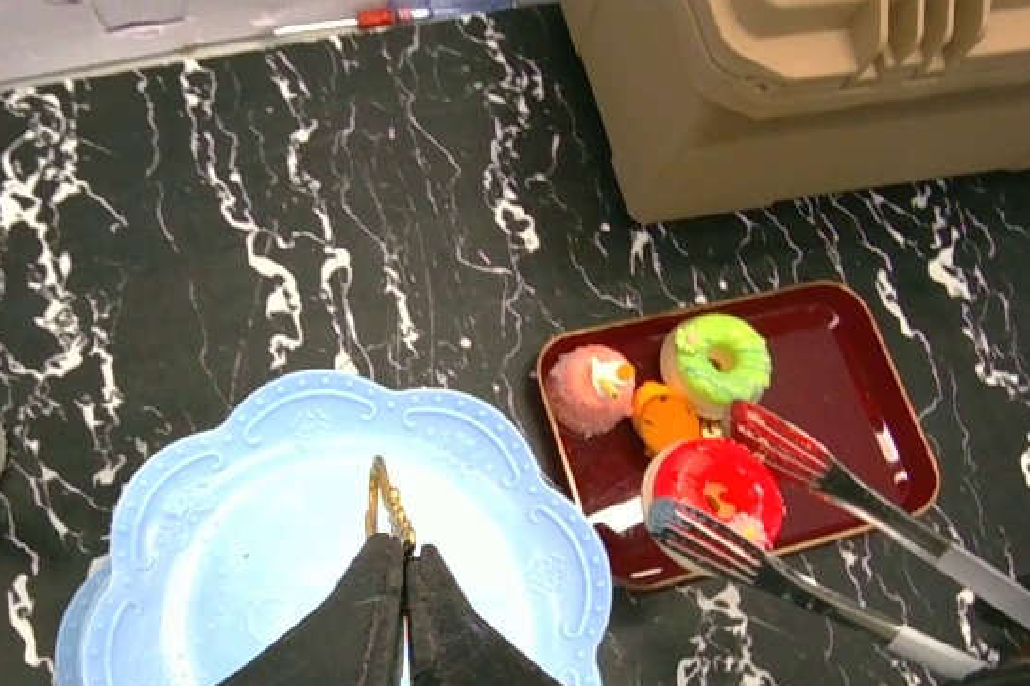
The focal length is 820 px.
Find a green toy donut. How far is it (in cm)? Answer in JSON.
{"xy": [717, 354], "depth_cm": 52.5}
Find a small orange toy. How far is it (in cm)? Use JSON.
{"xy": [656, 407], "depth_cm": 50.6}
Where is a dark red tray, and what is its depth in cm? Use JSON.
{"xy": [834, 394], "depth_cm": 54.9}
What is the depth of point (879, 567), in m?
0.52
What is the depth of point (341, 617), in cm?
10.6
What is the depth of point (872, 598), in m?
0.52
